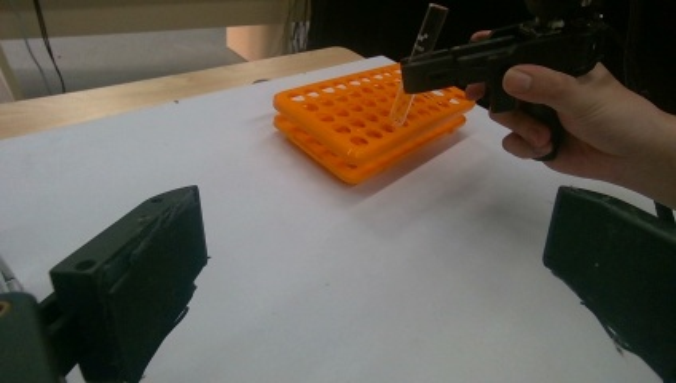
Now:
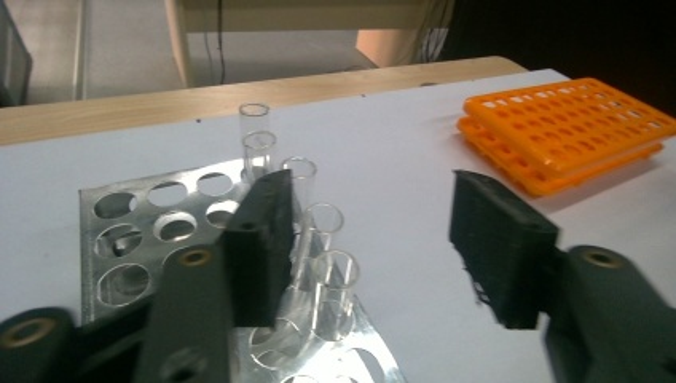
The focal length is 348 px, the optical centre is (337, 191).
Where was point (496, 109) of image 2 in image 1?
[305, 102]
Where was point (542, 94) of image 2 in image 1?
[356, 82]
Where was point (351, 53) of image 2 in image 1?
[222, 52]
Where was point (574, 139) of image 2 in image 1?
[379, 124]
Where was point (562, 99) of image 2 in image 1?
[375, 85]
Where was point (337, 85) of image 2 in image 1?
[153, 91]
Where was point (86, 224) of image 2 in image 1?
out of view
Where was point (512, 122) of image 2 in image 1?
[319, 114]
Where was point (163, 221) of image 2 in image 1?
out of view
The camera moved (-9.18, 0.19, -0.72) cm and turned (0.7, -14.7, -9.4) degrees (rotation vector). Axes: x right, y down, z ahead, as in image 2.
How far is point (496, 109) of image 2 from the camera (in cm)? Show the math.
Same point in image 1: (305, 102)
Lens distortion: small
With the camera's turn undone = (305, 102) rotated by (-0.7, 14.7, 9.4) degrees = (409, 109)
Shift in x = 409 - 496 = -87 px
Pixels from centre = 409 - 337 = 72 px
Depth = (focal length * move right - pixels from centre * move ahead) / shift = (348 * (-9.18) - 72 * (-0.72)) / (-87) = (-3194.64 - (-51.84)) / (-87) = -3142.8 / (-87) = 36.1 cm
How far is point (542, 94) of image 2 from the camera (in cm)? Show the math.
Same point in image 1: (356, 82)
Lens distortion: small
With the camera's turn undone = (356, 82) rotated by (-0.7, 14.7, 9.4) degrees = (467, 93)
Shift in x = 467 - 542 = -75 px
Pixels from centre = 467 - 337 = 130 px
Depth = (focal length * move right - pixels from centre * move ahead) / shift = (348 * (-9.18) - 130 * (-0.72)) / (-75) = (-3194.64 - (-93.6)) / (-75) = -3101.04 / (-75) = 41.3 cm
